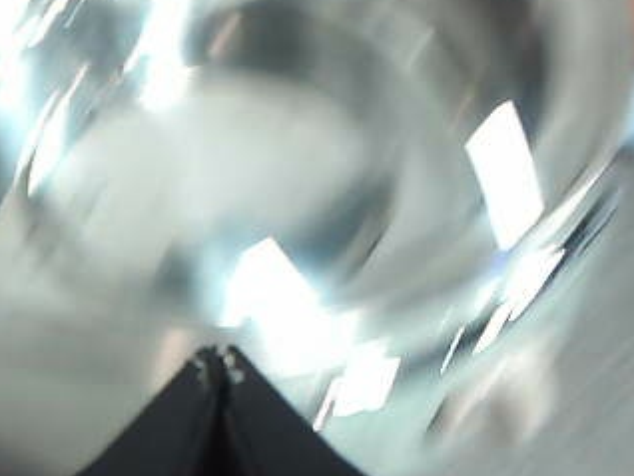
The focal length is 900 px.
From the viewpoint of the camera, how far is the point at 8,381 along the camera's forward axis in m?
0.218

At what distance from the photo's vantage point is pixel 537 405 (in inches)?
13.12

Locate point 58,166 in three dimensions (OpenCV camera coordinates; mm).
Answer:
(-104, -29, 357)

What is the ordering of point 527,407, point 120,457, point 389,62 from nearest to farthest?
point 120,457, point 527,407, point 389,62

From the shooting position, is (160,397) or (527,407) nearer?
(160,397)

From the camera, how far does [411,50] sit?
349 mm

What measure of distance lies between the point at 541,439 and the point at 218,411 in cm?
23.9

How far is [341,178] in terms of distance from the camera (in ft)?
1.201

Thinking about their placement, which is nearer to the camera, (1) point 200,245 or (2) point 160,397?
(2) point 160,397

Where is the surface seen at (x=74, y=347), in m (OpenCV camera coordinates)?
(-0.052, 0.024, 0.191)

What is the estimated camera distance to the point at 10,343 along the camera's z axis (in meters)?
0.190

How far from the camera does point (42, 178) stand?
1.147ft

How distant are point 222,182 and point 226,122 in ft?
0.097

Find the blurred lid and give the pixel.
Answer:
[184,54]

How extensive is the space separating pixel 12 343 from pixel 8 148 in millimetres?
154

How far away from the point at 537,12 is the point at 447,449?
149mm

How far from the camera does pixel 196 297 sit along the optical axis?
0.338m

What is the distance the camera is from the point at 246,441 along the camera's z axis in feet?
0.331
